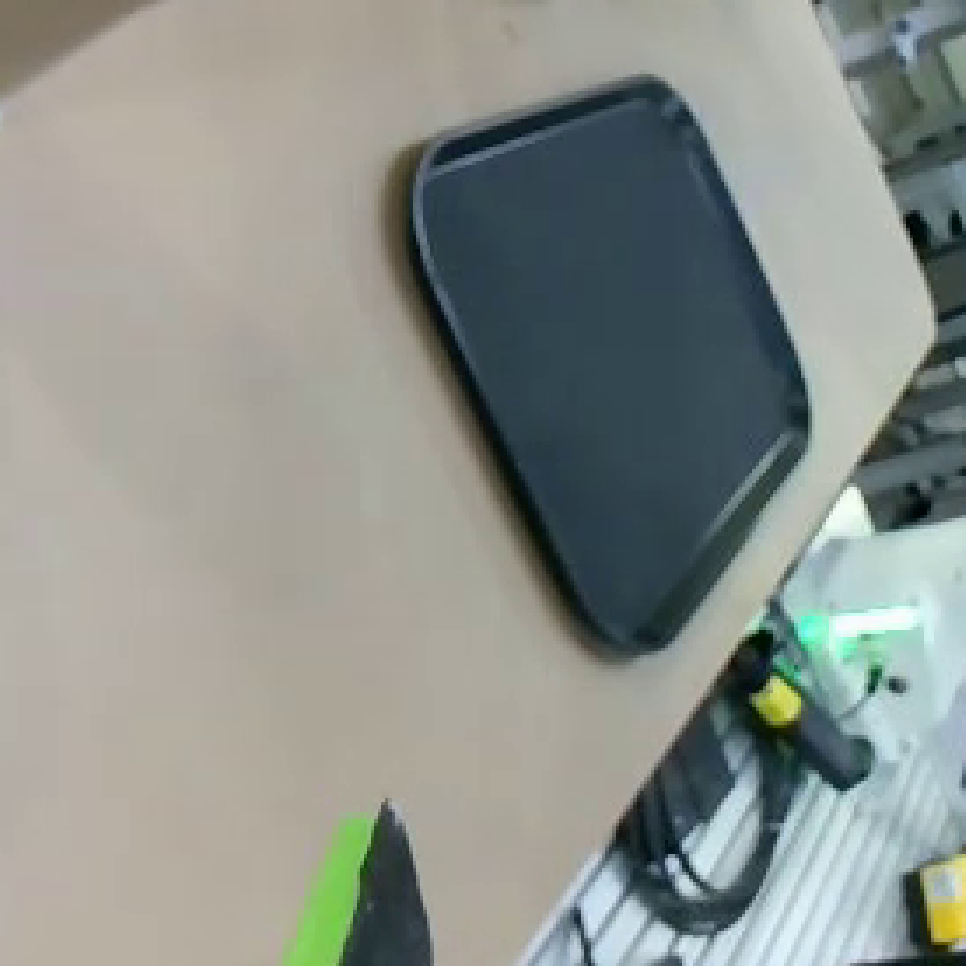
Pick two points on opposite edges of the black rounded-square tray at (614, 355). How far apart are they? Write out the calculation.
Actual size ~ 25.2 cm
Opposite edges: (520, 118), (722, 572)
Size in pixels = sqrt((722 - 520)**2 + (572 - 118)**2) = 497 px
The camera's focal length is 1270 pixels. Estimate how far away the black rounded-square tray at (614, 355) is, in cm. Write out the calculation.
Depth = focal length * actual size / size in pixels = 1270 * 25.2 / 497 = 64.4 cm
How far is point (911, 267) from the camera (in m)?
1.097
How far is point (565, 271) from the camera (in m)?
0.624
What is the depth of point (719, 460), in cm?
69.2
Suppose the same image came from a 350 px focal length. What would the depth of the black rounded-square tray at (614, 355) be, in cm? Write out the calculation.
Depth = focal length * actual size / size in pixels = 350 * 25.2 / 497 = 17.7 cm
